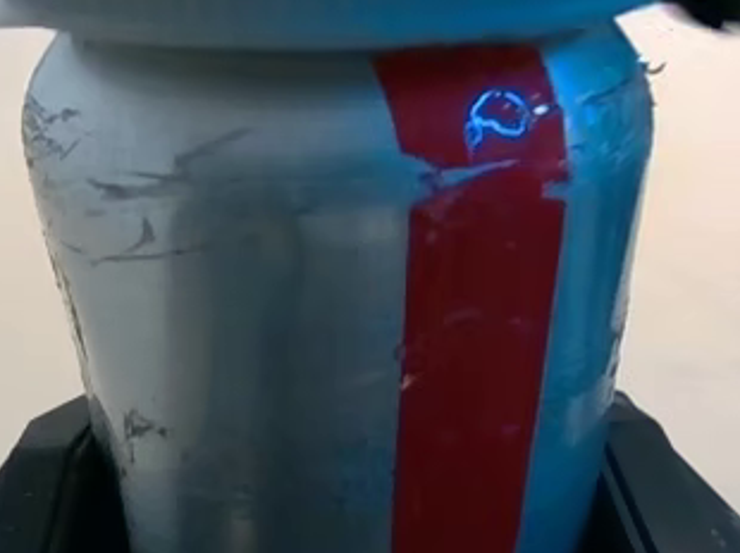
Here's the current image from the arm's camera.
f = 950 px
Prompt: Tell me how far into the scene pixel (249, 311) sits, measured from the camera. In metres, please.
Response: About 0.079 m from the camera.

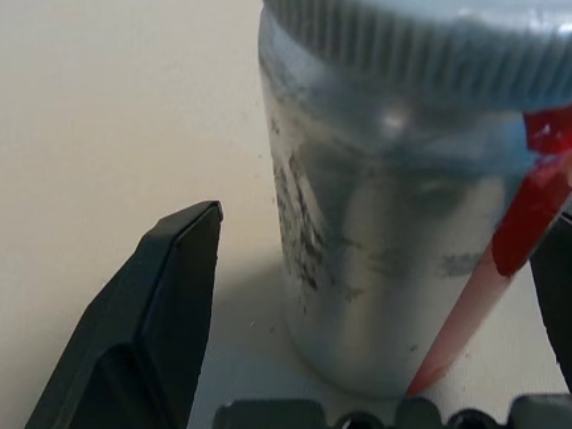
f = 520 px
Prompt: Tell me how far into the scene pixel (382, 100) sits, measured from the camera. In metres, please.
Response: About 0.060 m from the camera.

